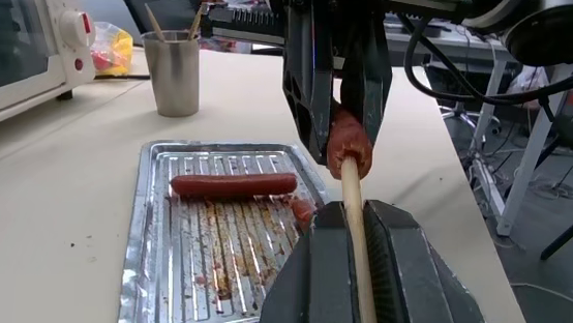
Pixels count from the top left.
[request] If someone denied that the cup at x=173, y=59 is farther from the camera than the sausage at x=198, y=185, would they be right or wrong?
[reply] wrong
[request] Which side of the image centre has room free of the sausage at x=198, y=185, right or left?
[reply] right
[request] In a camera coordinate system whose z axis points into the scene, would the sausage at x=198, y=185 sit at a higher z than the cup at x=173, y=59?
[reply] no
[request] Panning which way, right or left, would carry the sausage at x=198, y=185 out of view before it ever reaches the centre?
[reply] right
